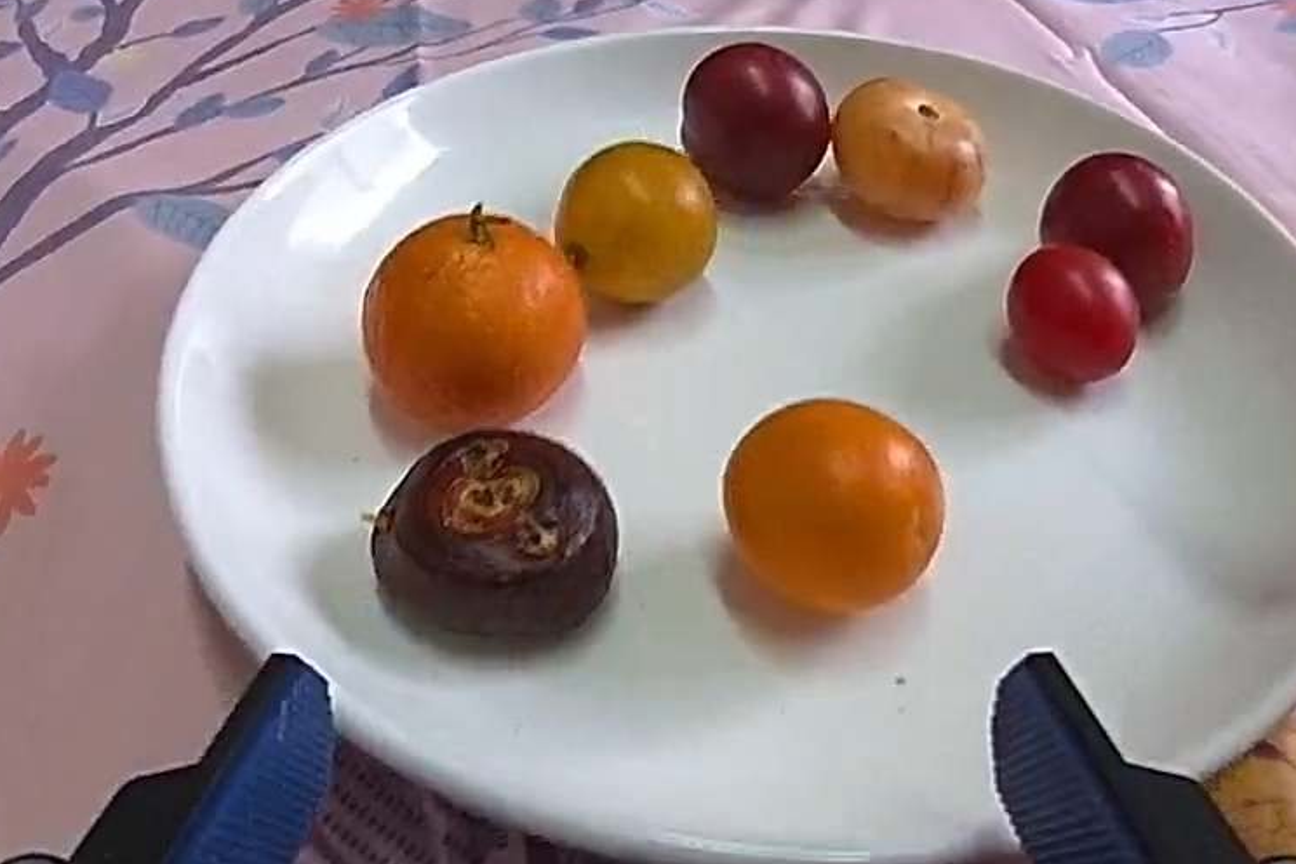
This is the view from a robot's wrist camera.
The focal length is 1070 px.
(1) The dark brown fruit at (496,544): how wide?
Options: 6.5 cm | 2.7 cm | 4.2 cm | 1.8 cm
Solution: 4.2 cm
